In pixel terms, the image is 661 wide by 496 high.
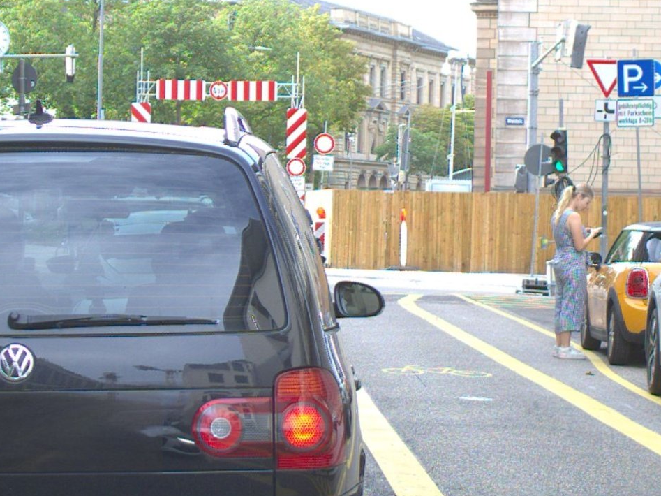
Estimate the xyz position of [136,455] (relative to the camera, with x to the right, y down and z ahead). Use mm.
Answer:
(-471, 500, 5789)

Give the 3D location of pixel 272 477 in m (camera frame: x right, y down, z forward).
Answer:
(-0.14, 0.55, 5.83)

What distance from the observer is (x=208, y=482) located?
5.92 metres

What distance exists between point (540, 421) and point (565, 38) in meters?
48.1

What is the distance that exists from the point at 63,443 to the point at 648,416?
12551 mm

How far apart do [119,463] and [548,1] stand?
59.4 metres

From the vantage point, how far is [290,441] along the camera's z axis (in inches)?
229

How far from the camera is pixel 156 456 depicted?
588cm

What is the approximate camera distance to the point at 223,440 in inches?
232

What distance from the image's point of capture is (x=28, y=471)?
19.1ft

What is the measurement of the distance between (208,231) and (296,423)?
515 mm

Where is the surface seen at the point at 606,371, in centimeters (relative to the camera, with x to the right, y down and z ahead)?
(260, 116, 2273)

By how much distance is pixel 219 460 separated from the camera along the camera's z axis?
5814mm

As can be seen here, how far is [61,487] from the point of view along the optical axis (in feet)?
19.2

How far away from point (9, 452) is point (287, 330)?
2.44ft

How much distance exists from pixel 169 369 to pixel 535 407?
1267cm

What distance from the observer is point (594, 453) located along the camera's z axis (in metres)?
15.1

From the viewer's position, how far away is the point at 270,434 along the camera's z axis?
232 inches
